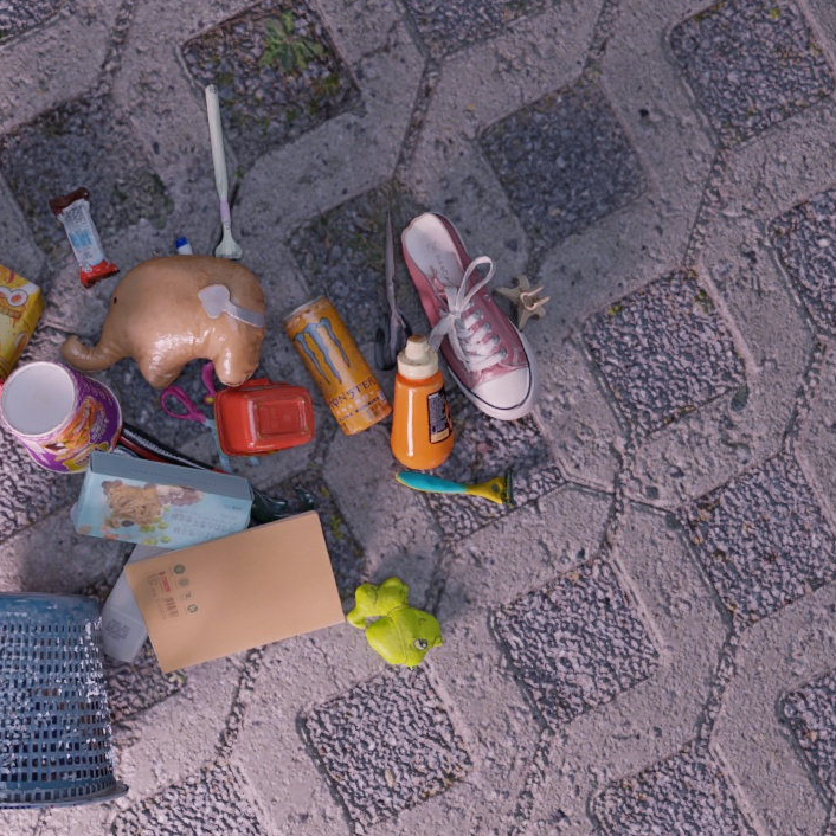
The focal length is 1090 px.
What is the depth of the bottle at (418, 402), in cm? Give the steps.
Edge pixels: (422, 336), (421, 470)
Actual size across the view ≈ 13.9 cm
Apparent size = √((422 - 421)² + (470 - 336)²) = 134 px
Depth = focal length × actual size / apparent size = 1090 × 13.9 / 134 = 113.1 cm
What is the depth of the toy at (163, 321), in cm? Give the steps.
Edge pixels: (61, 345), (264, 337)
Actual size across the view ≈ 21.2 cm
Apparent size = √((264 - 61)² + (345 - 337)²) = 203 px
Depth = focal length × actual size / apparent size = 1090 × 21.2 / 203 = 113.8 cm
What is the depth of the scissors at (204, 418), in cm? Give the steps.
Edge pixels: (208, 362), (230, 473)
Actual size across the view ≈ 12.2 cm
Apparent size = √((230 - 208)² + (473 - 362)²) = 113 px
Depth = focal length × actual size / apparent size = 1090 × 12.2 / 113 = 117.7 cm
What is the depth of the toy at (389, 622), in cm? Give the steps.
Edge pixels: (360, 585), (425, 656)
Actual size across the view ≈ 10.4 cm
Apparent size = √((425 - 360)² + (656 - 585)²) = 96 px
Depth = focal length × actual size / apparent size = 1090 × 10.4 / 96 = 118.1 cm
